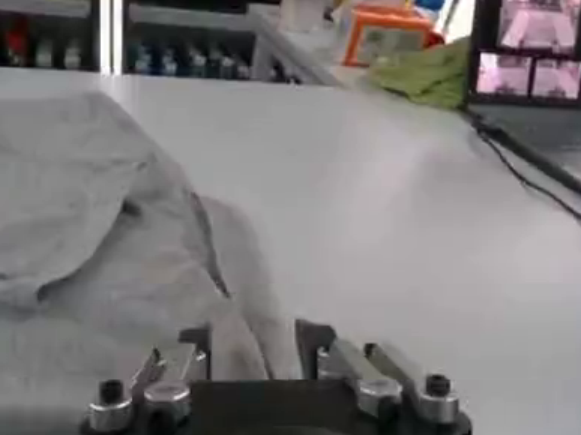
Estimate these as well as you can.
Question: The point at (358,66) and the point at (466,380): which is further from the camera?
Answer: The point at (358,66).

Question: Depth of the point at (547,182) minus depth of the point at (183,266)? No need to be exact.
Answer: ~10 inches.

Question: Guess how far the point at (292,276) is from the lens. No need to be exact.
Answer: ~14 inches.

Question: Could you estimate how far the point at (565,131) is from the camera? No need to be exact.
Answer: ~29 inches.

